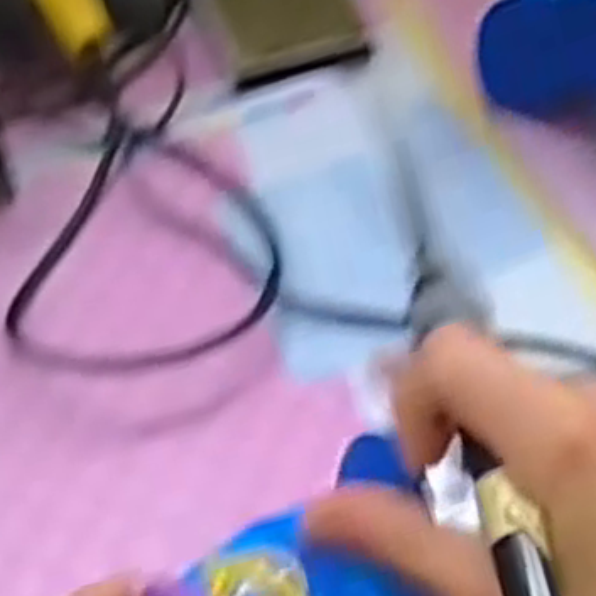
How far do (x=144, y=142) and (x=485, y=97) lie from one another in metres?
0.154

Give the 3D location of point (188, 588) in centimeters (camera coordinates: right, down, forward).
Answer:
(-3.1, 8.2, 33.3)

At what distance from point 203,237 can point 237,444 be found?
102mm

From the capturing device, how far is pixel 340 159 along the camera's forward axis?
0.536m

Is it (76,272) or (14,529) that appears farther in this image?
(76,272)

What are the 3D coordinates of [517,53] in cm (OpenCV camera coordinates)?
(9.5, -10.5, 53.3)

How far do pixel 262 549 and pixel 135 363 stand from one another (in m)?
0.147

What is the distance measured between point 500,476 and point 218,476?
0.521ft

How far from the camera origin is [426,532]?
1.064 feet

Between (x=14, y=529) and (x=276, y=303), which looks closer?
(x=14, y=529)

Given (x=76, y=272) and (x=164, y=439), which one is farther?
(x=76, y=272)

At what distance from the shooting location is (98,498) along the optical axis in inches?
16.94

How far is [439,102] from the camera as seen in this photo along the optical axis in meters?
0.559

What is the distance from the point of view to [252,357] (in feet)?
1.527

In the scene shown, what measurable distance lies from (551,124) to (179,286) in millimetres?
180

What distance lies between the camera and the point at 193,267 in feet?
1.621

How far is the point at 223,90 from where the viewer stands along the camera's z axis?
566 millimetres

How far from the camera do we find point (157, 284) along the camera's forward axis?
1.606 feet

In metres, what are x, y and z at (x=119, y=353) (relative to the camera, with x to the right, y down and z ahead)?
(-0.070, 0.022, 0.469)

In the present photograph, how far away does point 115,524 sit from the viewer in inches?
16.69

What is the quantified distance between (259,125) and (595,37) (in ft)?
0.491
